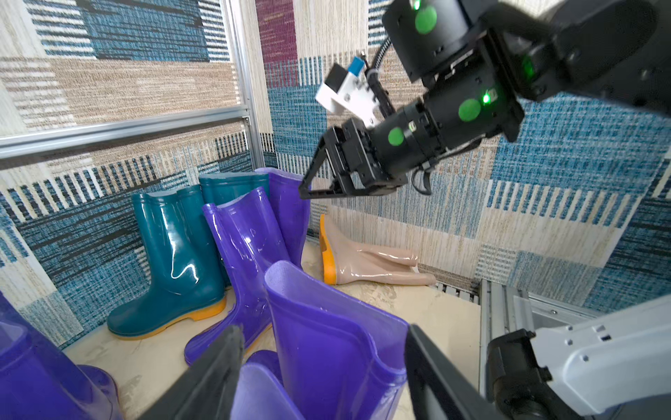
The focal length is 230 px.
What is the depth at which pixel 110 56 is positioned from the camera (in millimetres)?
487

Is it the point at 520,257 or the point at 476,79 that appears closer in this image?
the point at 476,79

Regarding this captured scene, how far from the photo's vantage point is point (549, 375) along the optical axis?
0.246 m

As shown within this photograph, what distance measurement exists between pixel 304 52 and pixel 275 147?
29.3cm

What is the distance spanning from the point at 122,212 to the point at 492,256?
89.0cm

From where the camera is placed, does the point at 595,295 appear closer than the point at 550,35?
No

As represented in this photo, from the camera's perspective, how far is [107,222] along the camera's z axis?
539 mm

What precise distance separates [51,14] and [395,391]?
72.7 centimetres

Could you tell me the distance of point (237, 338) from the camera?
8.3 centimetres

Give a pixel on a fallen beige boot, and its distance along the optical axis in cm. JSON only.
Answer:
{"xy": [366, 261], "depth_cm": 61.3}

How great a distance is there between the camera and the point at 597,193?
1.379 ft

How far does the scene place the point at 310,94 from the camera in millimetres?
650

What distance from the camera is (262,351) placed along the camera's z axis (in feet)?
1.362

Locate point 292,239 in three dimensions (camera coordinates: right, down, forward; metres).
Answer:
(-0.072, 0.075, 0.526)

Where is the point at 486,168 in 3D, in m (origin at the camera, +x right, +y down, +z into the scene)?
(0.343, -0.070, 0.495)

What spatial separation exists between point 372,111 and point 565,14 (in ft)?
0.474

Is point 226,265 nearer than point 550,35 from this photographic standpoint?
No

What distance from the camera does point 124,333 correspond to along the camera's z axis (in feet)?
1.583
